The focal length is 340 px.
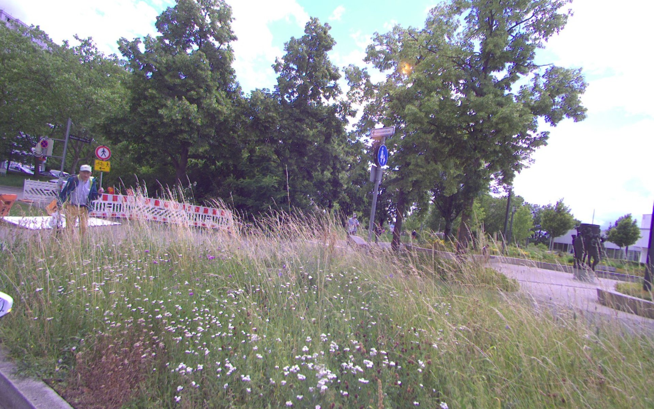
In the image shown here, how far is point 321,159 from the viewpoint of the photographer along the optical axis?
1843cm

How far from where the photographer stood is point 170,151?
1833 cm

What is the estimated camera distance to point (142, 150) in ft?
67.6

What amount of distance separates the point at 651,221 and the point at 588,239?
11645mm

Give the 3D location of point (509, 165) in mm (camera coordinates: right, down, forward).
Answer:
(6738, -1740, 12504)

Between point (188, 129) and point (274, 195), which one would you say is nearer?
point (188, 129)

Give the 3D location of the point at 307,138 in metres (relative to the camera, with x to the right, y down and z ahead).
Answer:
(-1.15, -3.85, 17.94)

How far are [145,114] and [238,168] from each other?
4.82 m

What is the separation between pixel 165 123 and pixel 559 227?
109 ft

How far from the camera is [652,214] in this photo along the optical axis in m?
10.4

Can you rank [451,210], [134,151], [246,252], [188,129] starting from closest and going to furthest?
[246,252] → [188,129] → [134,151] → [451,210]

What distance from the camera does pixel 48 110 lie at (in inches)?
1076

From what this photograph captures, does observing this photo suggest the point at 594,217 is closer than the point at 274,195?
No

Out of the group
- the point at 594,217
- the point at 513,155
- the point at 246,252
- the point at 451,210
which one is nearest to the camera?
the point at 246,252

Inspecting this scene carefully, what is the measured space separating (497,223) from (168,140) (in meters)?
70.1

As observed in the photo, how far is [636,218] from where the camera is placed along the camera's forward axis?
3102 cm

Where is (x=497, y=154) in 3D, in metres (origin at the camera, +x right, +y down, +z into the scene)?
(6.46, -2.15, 12.81)

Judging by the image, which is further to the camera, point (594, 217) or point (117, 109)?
point (594, 217)

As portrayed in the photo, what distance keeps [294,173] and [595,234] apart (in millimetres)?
18373

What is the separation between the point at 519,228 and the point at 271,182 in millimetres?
38175

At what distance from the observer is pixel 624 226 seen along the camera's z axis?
31271mm

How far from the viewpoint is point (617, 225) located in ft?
106

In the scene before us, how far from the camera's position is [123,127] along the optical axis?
51.8ft
